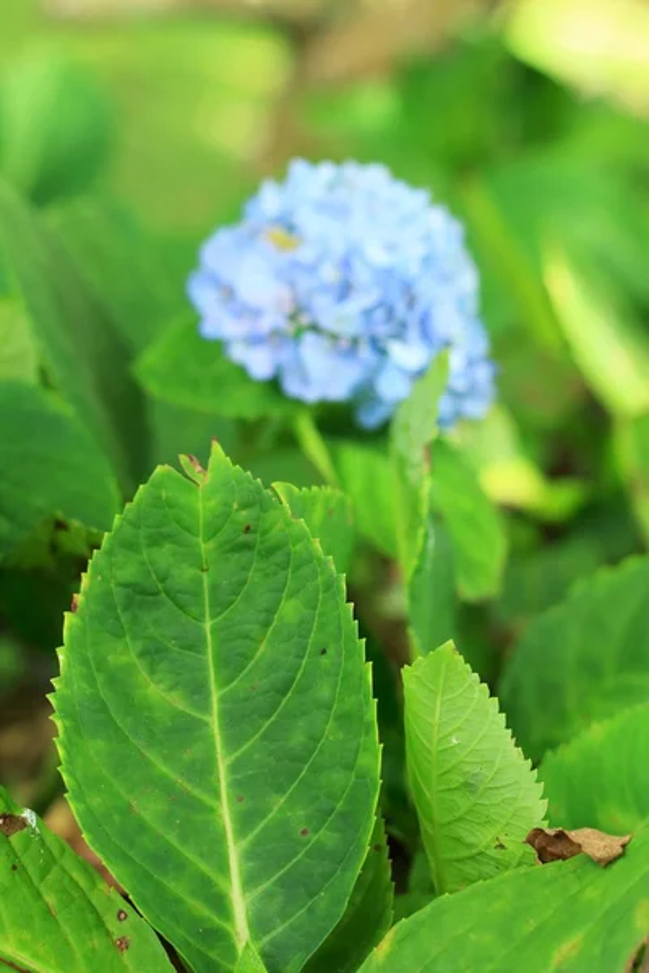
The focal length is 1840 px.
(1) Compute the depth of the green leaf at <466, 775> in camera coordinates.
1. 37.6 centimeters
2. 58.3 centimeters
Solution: 2. 58.3 centimeters
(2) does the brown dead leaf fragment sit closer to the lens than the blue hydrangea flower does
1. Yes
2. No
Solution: 1. Yes
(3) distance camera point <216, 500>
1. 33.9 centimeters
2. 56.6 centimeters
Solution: 2. 56.6 centimeters
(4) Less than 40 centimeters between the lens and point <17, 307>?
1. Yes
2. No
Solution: 2. No
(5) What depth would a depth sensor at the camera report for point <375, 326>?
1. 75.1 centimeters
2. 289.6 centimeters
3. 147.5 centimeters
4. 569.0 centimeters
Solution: 1. 75.1 centimeters
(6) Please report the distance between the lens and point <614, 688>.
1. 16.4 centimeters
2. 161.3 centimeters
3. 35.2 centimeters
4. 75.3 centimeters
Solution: 4. 75.3 centimeters
